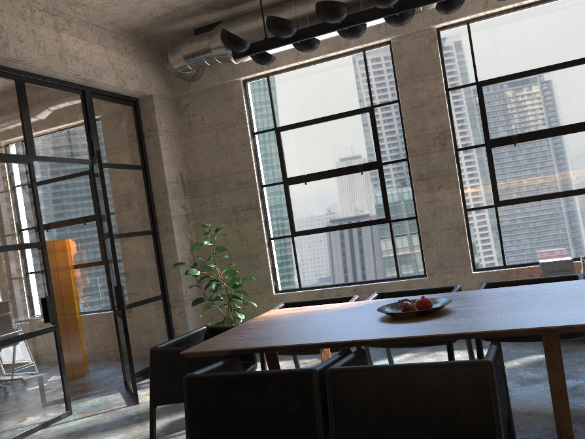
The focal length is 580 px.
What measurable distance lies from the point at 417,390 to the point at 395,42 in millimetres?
4575

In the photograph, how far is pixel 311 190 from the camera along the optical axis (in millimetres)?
6586

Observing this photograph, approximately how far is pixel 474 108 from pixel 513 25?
855mm

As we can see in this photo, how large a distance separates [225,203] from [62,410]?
2.90 m

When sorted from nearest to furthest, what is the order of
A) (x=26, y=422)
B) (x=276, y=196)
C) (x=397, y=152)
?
(x=26, y=422) → (x=397, y=152) → (x=276, y=196)

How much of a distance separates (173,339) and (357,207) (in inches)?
121

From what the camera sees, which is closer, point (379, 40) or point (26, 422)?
point (26, 422)

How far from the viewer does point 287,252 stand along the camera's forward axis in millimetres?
6731

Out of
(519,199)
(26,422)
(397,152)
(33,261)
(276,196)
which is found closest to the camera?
(26,422)

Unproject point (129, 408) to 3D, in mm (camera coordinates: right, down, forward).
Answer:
(-1436, 1667, 5087)

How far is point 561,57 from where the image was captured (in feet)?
18.3

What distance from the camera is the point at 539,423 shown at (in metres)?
3.39

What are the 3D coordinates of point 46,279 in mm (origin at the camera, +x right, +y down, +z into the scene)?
(-2195, 537, 5169)

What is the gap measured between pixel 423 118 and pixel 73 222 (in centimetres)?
483

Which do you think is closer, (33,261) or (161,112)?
(33,261)

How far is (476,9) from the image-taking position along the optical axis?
18.8ft

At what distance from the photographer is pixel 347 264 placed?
6467mm

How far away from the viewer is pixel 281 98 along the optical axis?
667 centimetres

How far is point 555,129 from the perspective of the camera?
221 inches

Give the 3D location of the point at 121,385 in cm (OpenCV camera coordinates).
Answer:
(-178, 173, 602)

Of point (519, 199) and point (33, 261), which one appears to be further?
point (519, 199)

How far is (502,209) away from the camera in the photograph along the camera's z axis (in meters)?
5.83

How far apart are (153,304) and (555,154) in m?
4.51
